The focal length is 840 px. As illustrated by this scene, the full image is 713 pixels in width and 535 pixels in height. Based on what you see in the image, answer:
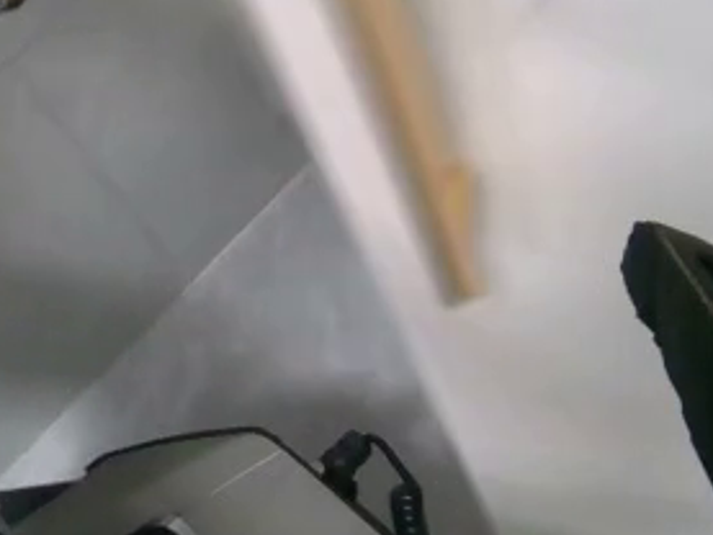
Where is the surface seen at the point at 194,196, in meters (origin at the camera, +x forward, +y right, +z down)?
(0.983, -0.193, -0.084)

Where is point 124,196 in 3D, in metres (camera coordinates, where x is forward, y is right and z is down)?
(0.907, -0.256, -0.078)

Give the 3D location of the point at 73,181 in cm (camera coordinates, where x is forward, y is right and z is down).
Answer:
(84.8, -29.4, -9.0)

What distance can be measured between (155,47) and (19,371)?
0.40 metres

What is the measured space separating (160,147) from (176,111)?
4.4 centimetres

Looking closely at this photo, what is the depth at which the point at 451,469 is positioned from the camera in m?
0.83

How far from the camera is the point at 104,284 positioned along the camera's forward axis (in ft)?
3.11

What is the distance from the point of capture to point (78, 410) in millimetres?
996

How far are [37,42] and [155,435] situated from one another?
0.45 meters

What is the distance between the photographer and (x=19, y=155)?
30.93 inches

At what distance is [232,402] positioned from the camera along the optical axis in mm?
934

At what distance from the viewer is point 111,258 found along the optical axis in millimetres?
940

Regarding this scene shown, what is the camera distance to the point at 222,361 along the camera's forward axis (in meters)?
0.97

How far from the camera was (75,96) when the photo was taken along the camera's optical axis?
79.9 cm

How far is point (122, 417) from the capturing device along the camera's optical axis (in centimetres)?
96.6

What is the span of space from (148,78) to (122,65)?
0.121ft
